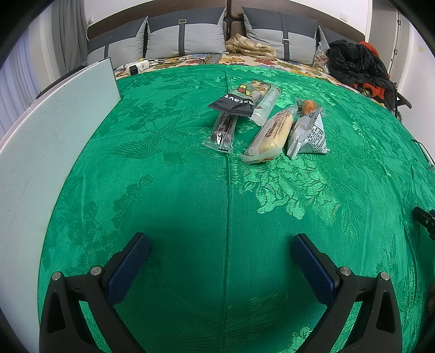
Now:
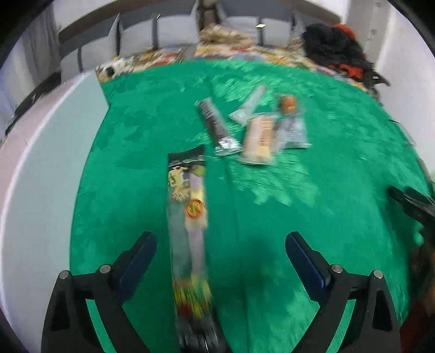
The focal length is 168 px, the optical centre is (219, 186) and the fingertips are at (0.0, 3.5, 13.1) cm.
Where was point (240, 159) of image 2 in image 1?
[245, 157]
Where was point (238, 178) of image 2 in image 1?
[240, 179]
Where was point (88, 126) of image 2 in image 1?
[94, 112]
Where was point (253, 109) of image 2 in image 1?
[270, 109]
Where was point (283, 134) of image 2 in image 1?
[300, 134]
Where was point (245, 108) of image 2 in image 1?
[261, 107]
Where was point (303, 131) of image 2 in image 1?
[323, 134]
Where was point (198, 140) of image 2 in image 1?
[200, 134]
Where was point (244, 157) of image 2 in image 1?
[250, 154]
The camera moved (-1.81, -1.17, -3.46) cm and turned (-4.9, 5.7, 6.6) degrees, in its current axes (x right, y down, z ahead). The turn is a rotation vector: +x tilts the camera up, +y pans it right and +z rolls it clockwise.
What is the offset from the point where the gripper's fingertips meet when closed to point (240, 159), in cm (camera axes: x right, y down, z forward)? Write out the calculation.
Same point in image 1: (245, 157)
Lens distortion: small
Corrected for the turn = (245, 157) rotated by (4.9, -5.7, -6.6) degrees = (224, 140)
Shift in y = 140 - 159 = -19 px
Pixels from centre = 140 - 186 = -46 px
Depth = (focal length * move down - pixels from centre * move ahead) / shift = (168 * (-1.17) - (-46) * (-3.46)) / (-19) = (-196.56 - 159.16) / (-19) = -355.72 / (-19) = 18.7 cm
Right of the camera = (x - centre x) * depth / focal length = (240 - 219) * 18.7 / 168 = 2.3 cm
Down from the camera = (y - centre y) * depth / focal length = (159 - 186) * 18.7 / 168 = -3.0 cm
From the fingertips = (right, down, depth) - fingertips = (2.3, -3.0, 18.7) - (0.0, 3.5, 13.1) = (2.3, -6.5, 5.6) cm
Would closing now pinch that exact spot? no
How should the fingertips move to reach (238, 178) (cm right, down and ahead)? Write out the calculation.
Same point in image 1: (240, 179)
Lens distortion: small
Corrected for the turn = (240, 179) rotated by (4.9, -5.7, -6.6) degrees = (222, 163)
Shift in x = 222 - 238 = -16 px
Pixels from centre = 222 - 219 = 3 px
Depth = (focal length * move right - pixels from centre * move ahead) / shift = (168 * (-1.81) - 3 * (-3.46)) / (-16) = (-304.08 - (-10.38)) / (-16) = -293.7 / (-16) = 18.4 cm
Right of the camera = (x - centre x) * depth / focal length = (238 - 219) * 18.4 / 168 = 2.1 cm
Down from the camera = (y - centre y) * depth / focal length = (178 - 186) * 18.4 / 168 = -0.9 cm
From the fingertips = (right, down, depth) - fingertips = (2.1, -0.9, 18.4) - (0.0, 3.5, 13.1) = (2.1, -4.4, 5.3) cm
Would closing now pinch that exact spot? no
